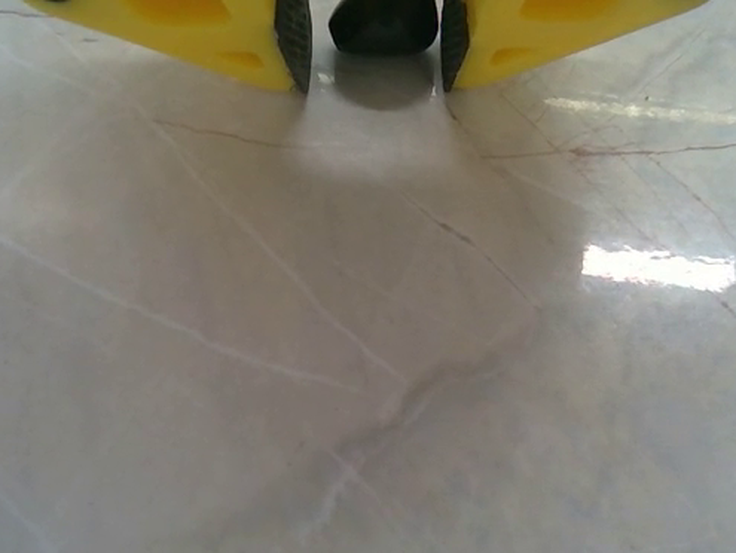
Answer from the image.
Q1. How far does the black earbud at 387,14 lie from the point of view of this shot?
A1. 8.8 centimeters

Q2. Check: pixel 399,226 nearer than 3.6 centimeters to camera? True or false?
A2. False

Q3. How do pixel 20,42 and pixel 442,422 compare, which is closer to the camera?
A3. Pixel 442,422

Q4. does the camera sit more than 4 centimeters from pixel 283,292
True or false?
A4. True

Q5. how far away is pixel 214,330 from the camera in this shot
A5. 7.0 centimeters

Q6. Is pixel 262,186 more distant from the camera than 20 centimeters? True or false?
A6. False

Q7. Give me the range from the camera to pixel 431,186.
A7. 8.0 centimeters

